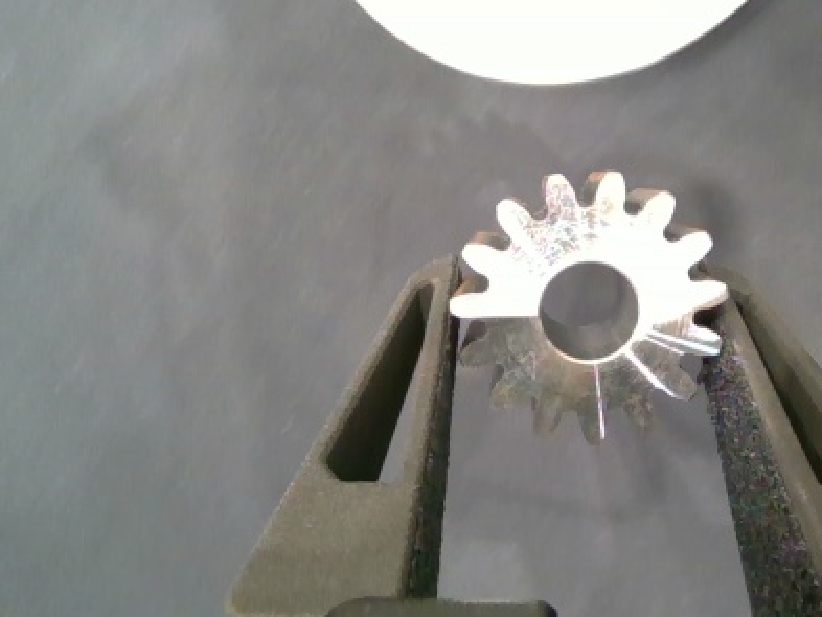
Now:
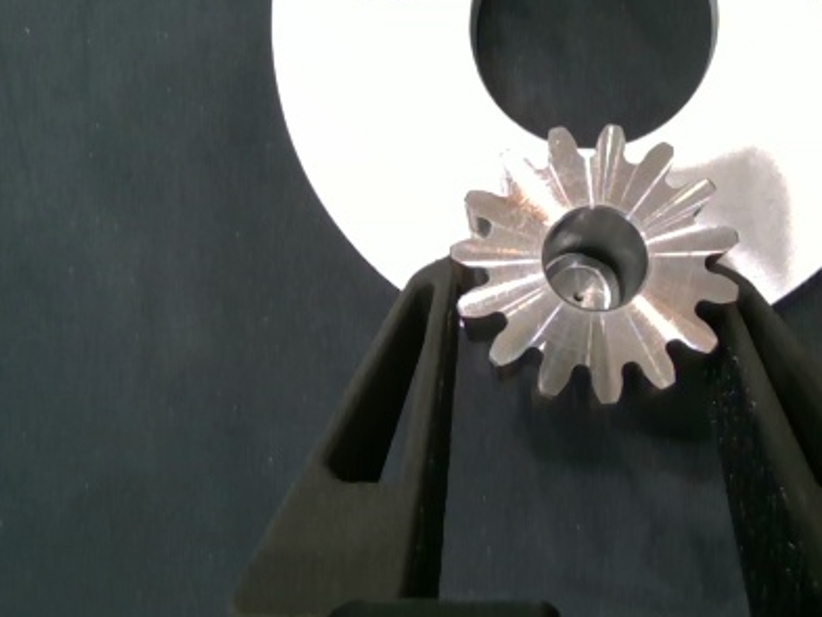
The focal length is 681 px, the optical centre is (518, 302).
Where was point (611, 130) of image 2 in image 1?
moved
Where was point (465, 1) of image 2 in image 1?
out of view
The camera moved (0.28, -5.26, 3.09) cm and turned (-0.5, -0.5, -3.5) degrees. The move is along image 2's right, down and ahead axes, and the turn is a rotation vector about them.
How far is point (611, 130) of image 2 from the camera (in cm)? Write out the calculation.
In image 1: it moved, so can't triangulate
Depth ≈ 10.8 cm
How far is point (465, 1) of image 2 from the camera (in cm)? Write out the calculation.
In image 1: out of view, so can't triangulate
Depth ≈ 13.7 cm
